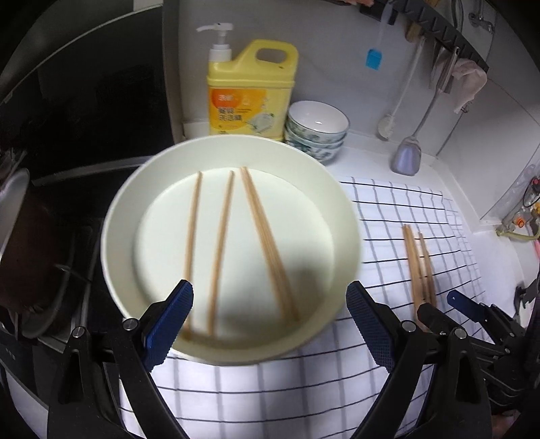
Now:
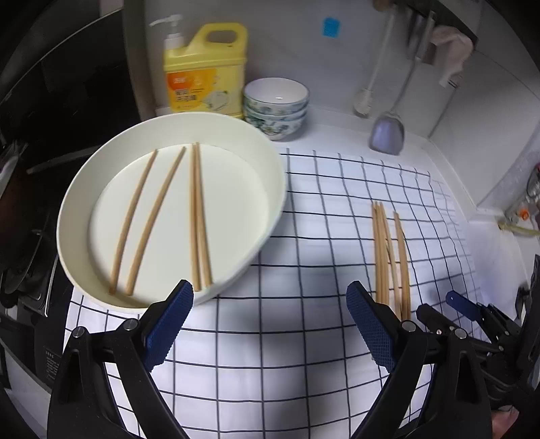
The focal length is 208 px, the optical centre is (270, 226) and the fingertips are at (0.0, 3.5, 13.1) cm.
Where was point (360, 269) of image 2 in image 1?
[400, 285]
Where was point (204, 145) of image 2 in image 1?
[252, 169]
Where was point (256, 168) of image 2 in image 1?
[313, 198]
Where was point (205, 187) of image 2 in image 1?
[267, 216]
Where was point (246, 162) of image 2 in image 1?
[300, 191]
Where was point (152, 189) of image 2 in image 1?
[210, 216]
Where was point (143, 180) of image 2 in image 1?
[196, 205]
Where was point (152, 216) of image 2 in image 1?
[218, 244]
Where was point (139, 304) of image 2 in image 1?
[226, 347]
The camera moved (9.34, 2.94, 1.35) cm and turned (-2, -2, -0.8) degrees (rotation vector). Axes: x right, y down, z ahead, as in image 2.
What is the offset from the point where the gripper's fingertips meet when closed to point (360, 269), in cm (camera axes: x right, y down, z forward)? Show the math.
In image 1: (400, 285)
Lens distortion: too large to triangulate
Depth by eye ≈ 25.1 cm
Right of the camera ≈ 11.9 cm
Down from the camera ≈ 5.7 cm
Offset = (right, down, depth) - fingertips = (11.9, 5.7, 25.1) - (0.0, 3.5, 13.1) = (11.9, 2.2, 12.0) cm
Between the fingers? no
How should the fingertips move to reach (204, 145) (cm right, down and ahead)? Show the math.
In image 1: (252, 169)
Lens distortion: too large to triangulate
Depth by eye ≈ 30.9 cm
Right of the camera ≈ -10.7 cm
Down from the camera ≈ -13.2 cm
Offset = (right, down, depth) - fingertips = (-10.7, -13.2, 30.9) - (0.0, 3.5, 13.1) = (-10.7, -16.7, 17.8) cm
Between the fingers? no
